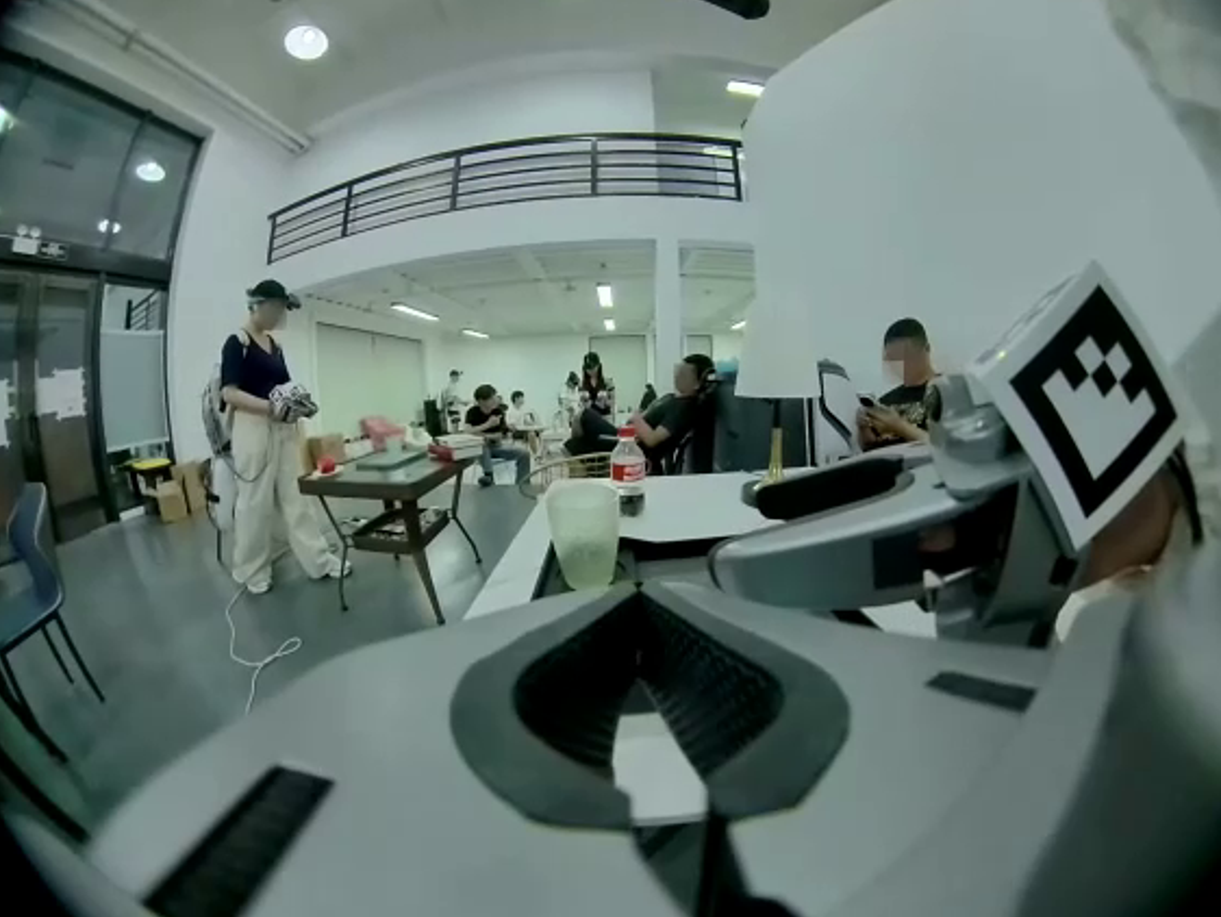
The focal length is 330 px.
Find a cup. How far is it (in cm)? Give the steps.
Position in the image: (583, 535)
Opposite edges: (550, 534), (618, 534)
Apparent size = 618 - 550 = 68 px
Actual size ≈ 7.0 cm
Distance = focal length * actual size / apparent size = 330 * 7.0 / 68 = 34.0 cm
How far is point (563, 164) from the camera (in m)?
2.979
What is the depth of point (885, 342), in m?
1.145
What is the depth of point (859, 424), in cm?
118.6
